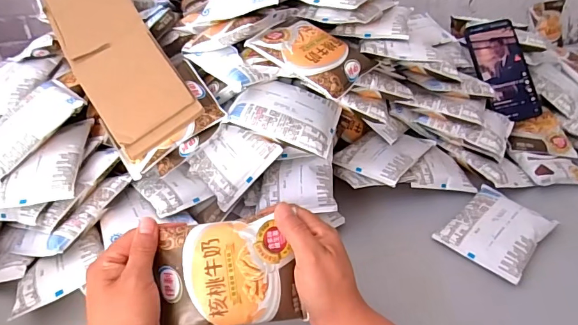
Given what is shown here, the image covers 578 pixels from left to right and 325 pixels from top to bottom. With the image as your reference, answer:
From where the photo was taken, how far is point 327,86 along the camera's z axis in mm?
434

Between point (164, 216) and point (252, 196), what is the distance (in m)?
0.108

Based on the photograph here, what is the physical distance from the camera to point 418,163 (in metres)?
0.565

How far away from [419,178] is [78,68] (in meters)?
0.458

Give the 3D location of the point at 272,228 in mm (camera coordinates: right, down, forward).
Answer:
(-15, 60, 367)

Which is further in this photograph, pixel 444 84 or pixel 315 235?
pixel 444 84

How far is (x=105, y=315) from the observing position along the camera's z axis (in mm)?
309

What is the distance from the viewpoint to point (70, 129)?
500 mm

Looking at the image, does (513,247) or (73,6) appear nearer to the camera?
(513,247)

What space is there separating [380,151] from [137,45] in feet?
1.116

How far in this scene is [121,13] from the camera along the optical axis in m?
0.523

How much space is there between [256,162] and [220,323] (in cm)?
19.1

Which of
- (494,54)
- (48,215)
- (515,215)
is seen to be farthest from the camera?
(494,54)

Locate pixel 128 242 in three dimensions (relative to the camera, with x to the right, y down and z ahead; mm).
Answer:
(-137, 68, 346)

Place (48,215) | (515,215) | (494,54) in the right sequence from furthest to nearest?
(494,54) → (515,215) → (48,215)

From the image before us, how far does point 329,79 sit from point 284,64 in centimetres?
5.4

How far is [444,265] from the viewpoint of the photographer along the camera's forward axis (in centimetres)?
48.0

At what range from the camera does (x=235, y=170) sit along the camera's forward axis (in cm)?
47.9

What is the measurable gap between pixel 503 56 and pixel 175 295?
23.60 inches

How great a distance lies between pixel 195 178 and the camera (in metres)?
0.514

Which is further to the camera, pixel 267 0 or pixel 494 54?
pixel 494 54

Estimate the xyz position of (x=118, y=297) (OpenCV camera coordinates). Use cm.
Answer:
(-13.2, 10.4, 31.3)

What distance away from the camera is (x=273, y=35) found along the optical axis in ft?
1.531
